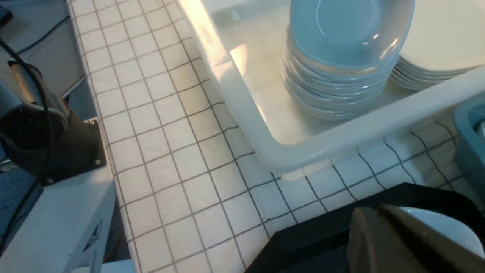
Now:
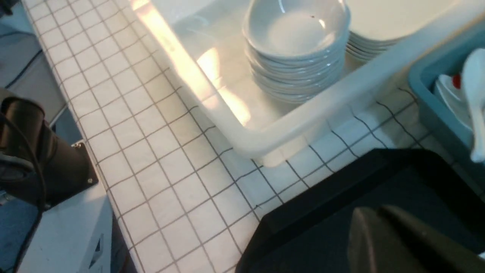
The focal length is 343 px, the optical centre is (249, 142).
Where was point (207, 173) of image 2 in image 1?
[220, 176]
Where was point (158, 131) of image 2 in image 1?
[176, 122]
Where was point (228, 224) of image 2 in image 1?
[235, 233]
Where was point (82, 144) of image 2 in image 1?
[95, 121]
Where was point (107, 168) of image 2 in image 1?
[118, 152]
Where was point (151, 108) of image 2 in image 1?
[172, 96]
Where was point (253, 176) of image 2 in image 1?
[269, 187]
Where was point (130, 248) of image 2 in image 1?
[129, 240]
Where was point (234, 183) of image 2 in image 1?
[247, 191]
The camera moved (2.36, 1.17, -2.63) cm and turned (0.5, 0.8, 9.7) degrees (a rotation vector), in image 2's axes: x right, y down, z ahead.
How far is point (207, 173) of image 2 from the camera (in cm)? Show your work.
Match in image 1: (220, 176)
Lens distortion: small
With the camera's turn undone = (220, 176) rotated by (-0.5, -0.8, -9.7) degrees = (222, 184)
Disparity in x = 222 - 207 = 15 px
Pixels from centre = 222 - 249 = -27 px
Depth = (focal length * move right - pixels from centre * move ahead) / disparity = (343 * 2.36 - (-27) * (-2.63)) / 15 = (809.48 - 71.01) / 15 = 738.47 / 15 = 49.2 cm
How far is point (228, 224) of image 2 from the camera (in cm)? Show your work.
Match in image 1: (235, 233)
Lens distortion: small
With the camera's turn undone = (235, 233) rotated by (-0.5, -0.8, -9.7) degrees = (246, 238)
Disparity in x = 246 - 228 = 18 px
Pixels from centre = 246 - 249 = -3 px
Depth = (focal length * move right - pixels from centre * move ahead) / disparity = (343 * 2.36 - (-3) * (-2.63)) / 18 = (809.48 - 7.89) / 18 = 801.59 / 18 = 44.5 cm
